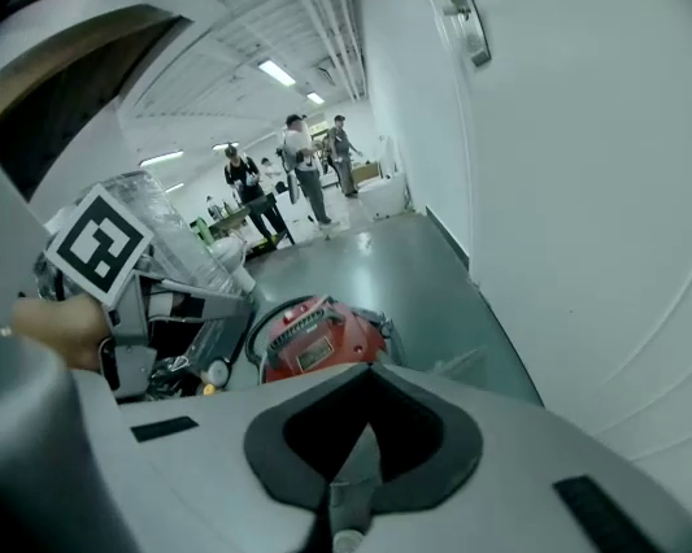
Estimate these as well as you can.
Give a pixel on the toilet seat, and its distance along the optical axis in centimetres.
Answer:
The camera can't see the toilet seat from here.
Given the surface at (x=356, y=170) and the red vacuum cleaner, return the one closer to the camera.
Answer:
The red vacuum cleaner is closer.
